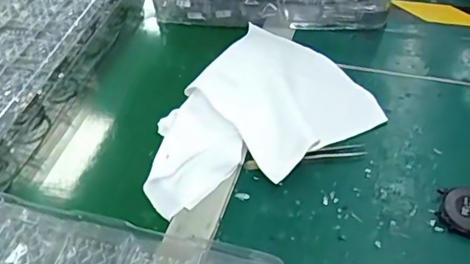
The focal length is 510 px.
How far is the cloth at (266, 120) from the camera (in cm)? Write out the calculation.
Endpoints: (151, 204), (359, 84)
Real span ≈ 24.7 cm
Apparent span = √((359 − 151)² + (204 − 84)²) = 240 px
Distance from the camera = focal length × real span ÷ apparent span = 510 × 24.7 ÷ 240 = 52.5 cm
